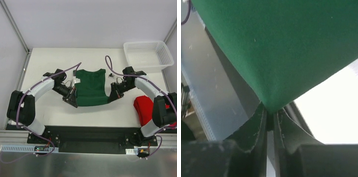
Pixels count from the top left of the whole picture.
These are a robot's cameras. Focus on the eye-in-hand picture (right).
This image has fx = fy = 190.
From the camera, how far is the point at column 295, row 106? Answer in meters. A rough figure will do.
About 0.32 meters.

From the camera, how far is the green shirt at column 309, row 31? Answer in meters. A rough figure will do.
About 0.14 meters.

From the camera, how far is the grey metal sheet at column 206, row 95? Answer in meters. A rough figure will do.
About 0.66 meters.

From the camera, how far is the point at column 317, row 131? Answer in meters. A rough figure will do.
About 0.29 meters.

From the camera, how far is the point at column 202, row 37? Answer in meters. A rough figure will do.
About 0.54 meters.

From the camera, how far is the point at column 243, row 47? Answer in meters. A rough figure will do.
About 0.14 meters.

